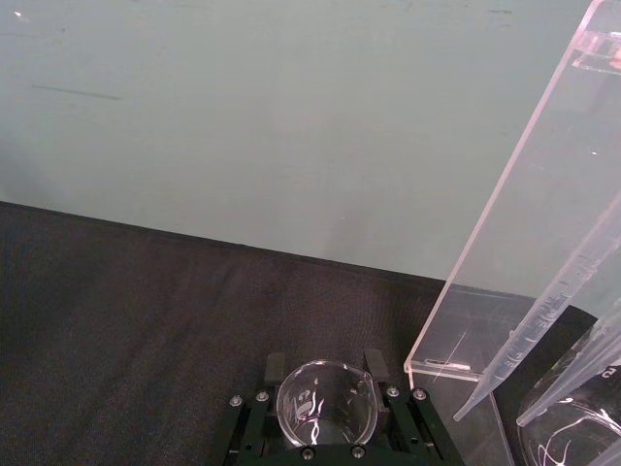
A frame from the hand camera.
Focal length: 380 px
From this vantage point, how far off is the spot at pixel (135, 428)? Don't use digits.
eighteen centimetres

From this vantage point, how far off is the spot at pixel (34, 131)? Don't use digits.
fifty-four centimetres

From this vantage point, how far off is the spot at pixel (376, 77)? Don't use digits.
forty-four centimetres

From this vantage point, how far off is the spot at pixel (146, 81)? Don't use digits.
forty-eight centimetres

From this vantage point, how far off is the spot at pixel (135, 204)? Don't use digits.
sixty-one centimetres

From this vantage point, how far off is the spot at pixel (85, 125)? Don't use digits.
fifty-three centimetres

